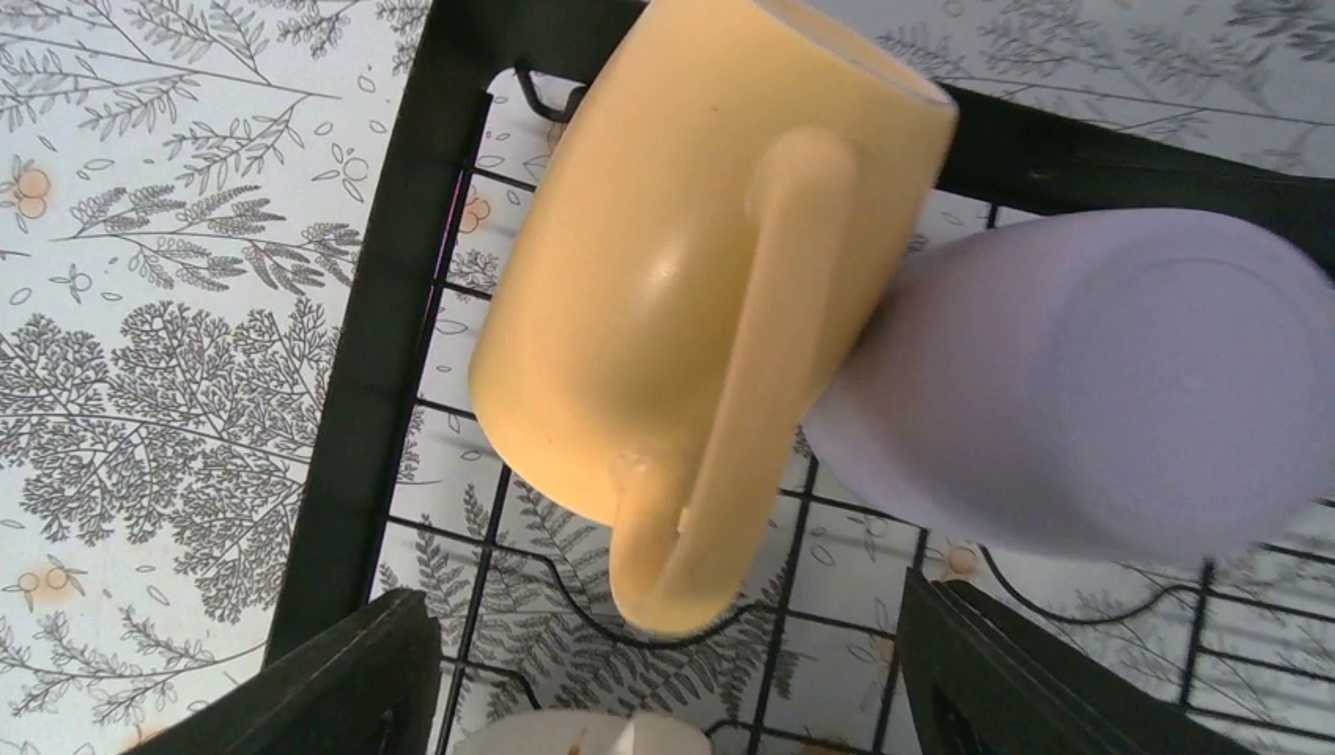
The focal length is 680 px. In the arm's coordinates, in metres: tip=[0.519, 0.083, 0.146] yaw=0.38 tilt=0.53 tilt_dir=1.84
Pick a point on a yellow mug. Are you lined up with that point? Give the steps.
Yellow mug: pixel (661, 283)
Where the gripper would land: (680, 602)
Error right in the picture ≈ -0.002 m
Error up in the picture ≈ 0.054 m
Picture right, in the arm's axes = (cos(yaw), sin(yaw)) = (cos(0.38), sin(0.38)) = (0.929, 0.371)
Picture up, in the arm's axes = (-sin(yaw), cos(yaw)) = (-0.371, 0.929)
Move = error right × picture right + error up × picture up = -0.002 × (0.929, 0.371) + 0.054 × (-0.371, 0.929) = (-0.022, 0.049) m
Goal = tip + move = (0.519, 0.083) + (-0.022, 0.049) = (0.497, 0.132) m
Distance to move = √((-0.022)² + 0.049²) = 0.054 m
Lined up (within 0.02 m)? 0.054 ≥ 0.02, so no
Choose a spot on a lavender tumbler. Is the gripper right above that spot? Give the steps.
Lavender tumbler: pixel (1087, 378)
Where the gripper would land: (680, 602)
Error right in the picture ≈ 0.060 m
Error up in the picture ≈ 0.035 m
Picture right, in the arm's axes = (cos(yaw), sin(yaw)) = (cos(0.38), sin(0.38)) = (0.929, 0.371)
Picture up, in the arm's axes = (-sin(yaw), cos(yaw)) = (-0.371, 0.929)
Move = error right × picture right + error up × picture up = 0.060 × (0.929, 0.371) + 0.035 × (-0.371, 0.929) = (0.043, 0.055) m
Goal = tip + move = (0.519, 0.083) + (0.043, 0.055) = (0.562, 0.138) m
Distance to move = √(0.043² + 0.055²) = 0.070 m
Lined up (within 0.02 m)? 0.070 ≥ 0.02, so no
